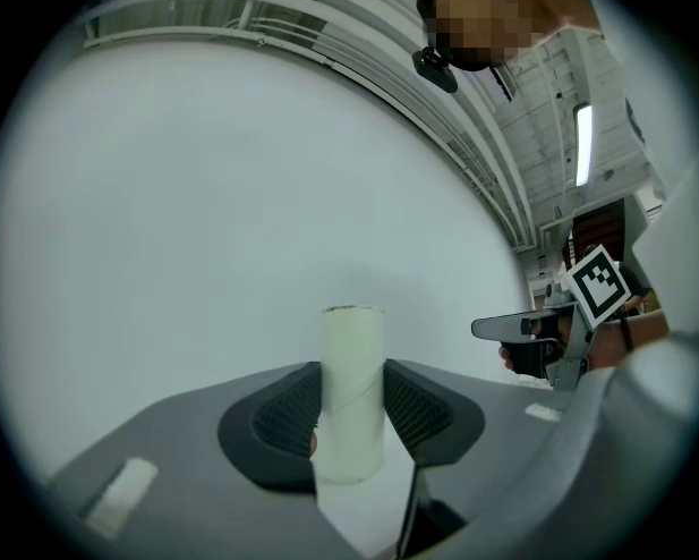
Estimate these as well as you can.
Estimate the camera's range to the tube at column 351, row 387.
4.1 inches.
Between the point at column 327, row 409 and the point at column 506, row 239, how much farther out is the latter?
78.5 inches.
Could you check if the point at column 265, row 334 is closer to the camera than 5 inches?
Nope.
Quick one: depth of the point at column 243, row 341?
9.2 inches.
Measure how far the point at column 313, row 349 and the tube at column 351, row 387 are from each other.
8.2 inches.
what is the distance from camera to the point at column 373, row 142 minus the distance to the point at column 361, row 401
18.3 inches.
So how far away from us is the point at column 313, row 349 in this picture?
11.5 inches.
